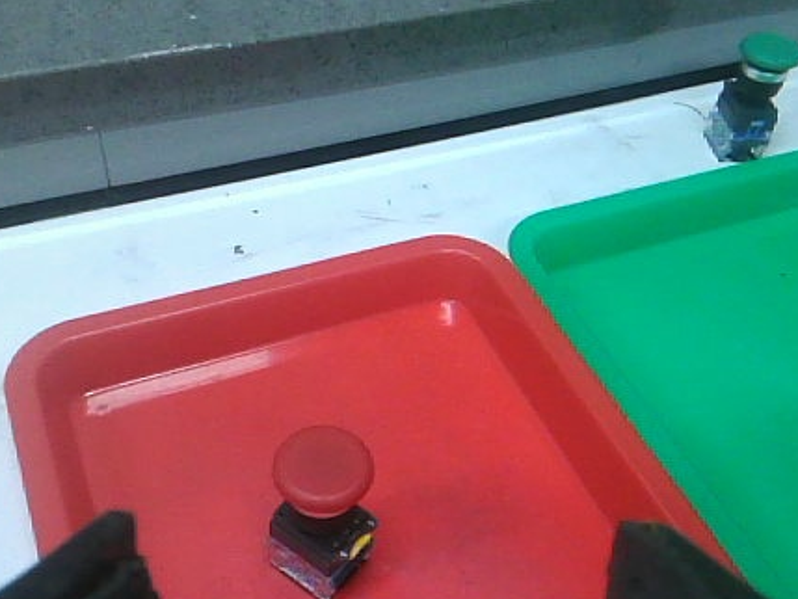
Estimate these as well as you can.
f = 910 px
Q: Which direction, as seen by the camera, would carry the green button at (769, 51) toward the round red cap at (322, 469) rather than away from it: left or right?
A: left
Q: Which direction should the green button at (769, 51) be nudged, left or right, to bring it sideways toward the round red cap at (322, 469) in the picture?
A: left
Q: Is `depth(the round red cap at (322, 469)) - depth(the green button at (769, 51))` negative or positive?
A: negative
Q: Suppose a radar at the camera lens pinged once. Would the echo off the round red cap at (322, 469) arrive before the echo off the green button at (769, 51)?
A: yes
